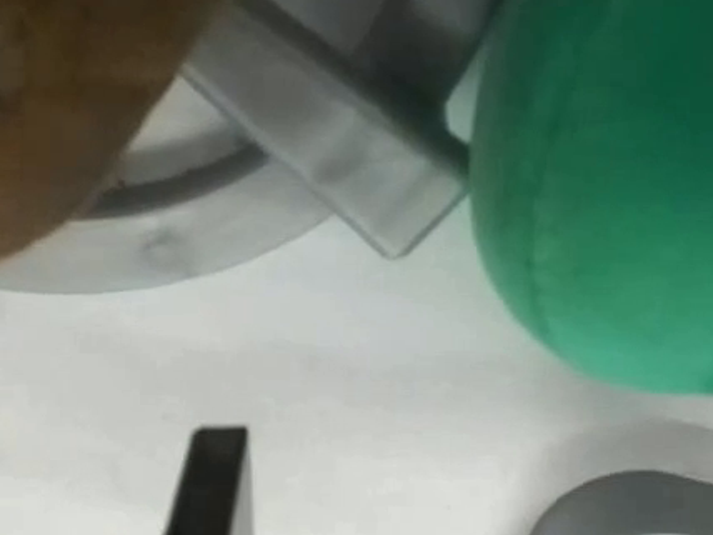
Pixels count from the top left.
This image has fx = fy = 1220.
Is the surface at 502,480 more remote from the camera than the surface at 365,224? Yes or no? Yes.
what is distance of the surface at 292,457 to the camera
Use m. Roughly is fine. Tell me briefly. Close to 0.22 meters.
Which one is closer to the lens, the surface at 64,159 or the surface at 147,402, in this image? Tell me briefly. The surface at 64,159.
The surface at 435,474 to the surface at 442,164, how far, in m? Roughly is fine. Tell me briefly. Roughly 0.08 meters in a straight line.
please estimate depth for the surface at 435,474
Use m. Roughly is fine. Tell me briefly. Estimated at 0.22 meters.
